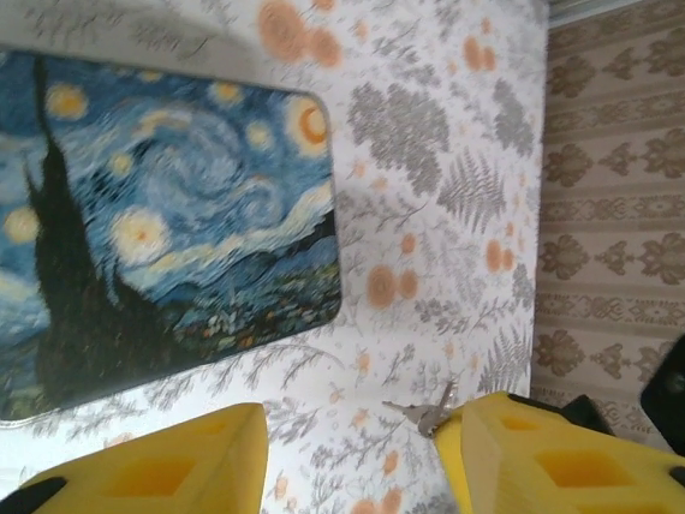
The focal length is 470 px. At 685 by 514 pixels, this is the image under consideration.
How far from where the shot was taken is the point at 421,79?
456 millimetres

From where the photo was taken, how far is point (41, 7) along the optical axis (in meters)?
0.23

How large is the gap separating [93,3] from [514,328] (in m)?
0.56

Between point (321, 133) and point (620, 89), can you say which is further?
point (620, 89)

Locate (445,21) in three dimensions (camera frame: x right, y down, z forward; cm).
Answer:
(10.9, -25.0, 48.6)

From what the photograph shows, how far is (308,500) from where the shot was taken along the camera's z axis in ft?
1.17

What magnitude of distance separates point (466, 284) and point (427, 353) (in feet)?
0.33

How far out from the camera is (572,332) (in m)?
0.67

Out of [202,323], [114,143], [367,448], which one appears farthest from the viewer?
[367,448]

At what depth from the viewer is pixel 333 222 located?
26.8 centimetres

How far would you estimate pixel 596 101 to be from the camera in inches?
26.68

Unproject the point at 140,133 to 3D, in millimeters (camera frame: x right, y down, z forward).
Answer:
(-81, -50, 189)

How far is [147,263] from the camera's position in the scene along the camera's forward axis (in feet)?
0.63

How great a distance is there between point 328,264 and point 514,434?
0.20 meters

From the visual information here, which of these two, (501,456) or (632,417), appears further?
(632,417)

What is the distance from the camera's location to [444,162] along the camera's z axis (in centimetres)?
48.7

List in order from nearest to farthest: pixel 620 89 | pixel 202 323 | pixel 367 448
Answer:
pixel 202 323 < pixel 367 448 < pixel 620 89

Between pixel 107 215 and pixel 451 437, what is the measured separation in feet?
0.51

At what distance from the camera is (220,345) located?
0.715ft

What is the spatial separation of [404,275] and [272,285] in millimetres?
223

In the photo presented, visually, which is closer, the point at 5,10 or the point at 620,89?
the point at 5,10

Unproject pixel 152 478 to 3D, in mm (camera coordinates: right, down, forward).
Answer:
(-30, 35, 74)

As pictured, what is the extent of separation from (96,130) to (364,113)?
258 millimetres
